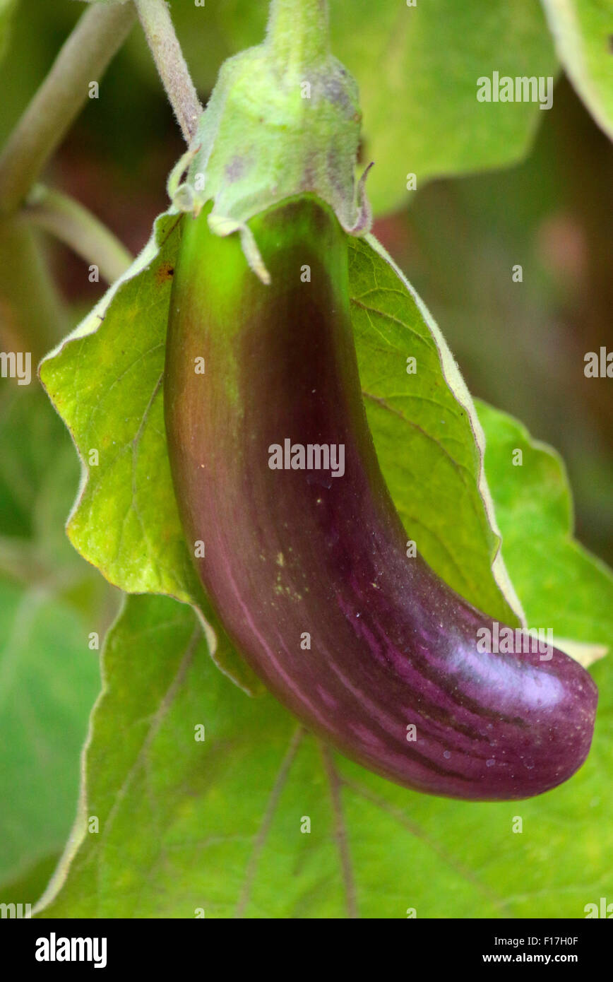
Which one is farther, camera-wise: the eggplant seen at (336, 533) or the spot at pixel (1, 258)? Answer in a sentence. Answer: That's the spot at pixel (1, 258).
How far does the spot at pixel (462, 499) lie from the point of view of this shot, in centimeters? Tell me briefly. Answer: Roughly 40.7 centimetres from the viewpoint.
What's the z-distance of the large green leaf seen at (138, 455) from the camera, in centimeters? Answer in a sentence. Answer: Its depth is about 39.3 centimetres.
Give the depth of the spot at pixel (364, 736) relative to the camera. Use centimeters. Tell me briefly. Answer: 37.8 centimetres or so.
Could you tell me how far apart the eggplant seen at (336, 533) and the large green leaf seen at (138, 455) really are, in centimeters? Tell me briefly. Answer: Best guess: 6.1 centimetres.
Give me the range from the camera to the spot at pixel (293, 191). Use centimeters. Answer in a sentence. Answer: Its depth is about 34.1 centimetres.
